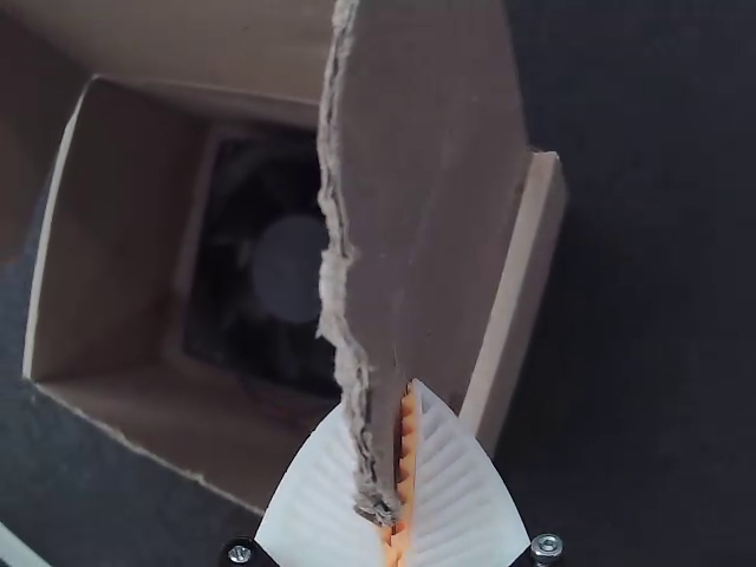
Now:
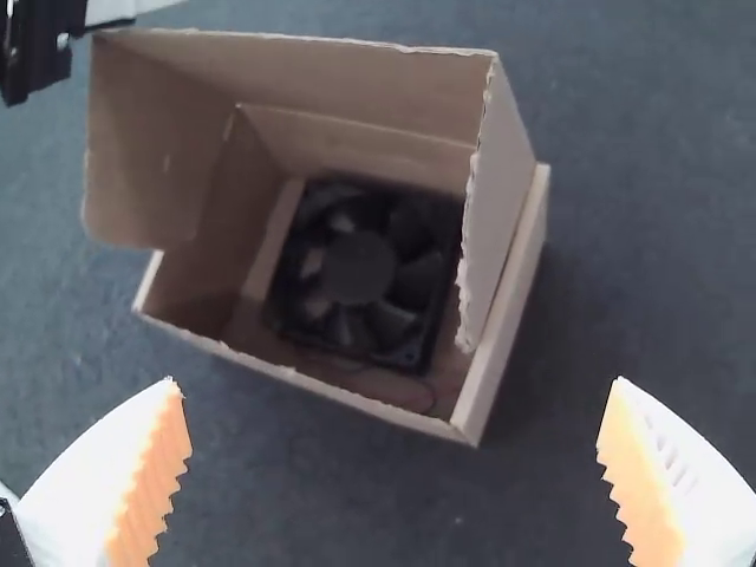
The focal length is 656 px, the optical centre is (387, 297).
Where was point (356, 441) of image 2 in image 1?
hidden
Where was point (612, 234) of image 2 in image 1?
[668, 192]
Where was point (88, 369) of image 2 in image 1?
[46, 406]
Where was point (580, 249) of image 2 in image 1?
[623, 219]
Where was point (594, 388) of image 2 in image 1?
[647, 422]
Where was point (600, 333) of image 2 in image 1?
[655, 345]
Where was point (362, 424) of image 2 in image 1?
hidden
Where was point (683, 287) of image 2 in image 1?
out of view
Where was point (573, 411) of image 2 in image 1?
[618, 455]
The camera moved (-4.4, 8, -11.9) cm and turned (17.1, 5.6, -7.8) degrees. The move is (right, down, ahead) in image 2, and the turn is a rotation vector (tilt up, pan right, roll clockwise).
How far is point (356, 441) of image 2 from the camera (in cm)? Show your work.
In image 1: hidden, so can't triangulate
Depth by eye ≈ 35.5 cm
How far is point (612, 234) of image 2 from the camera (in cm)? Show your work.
In image 1: (668, 192)
Lens distortion: too large to triangulate
Depth by eye ≈ 36.0 cm
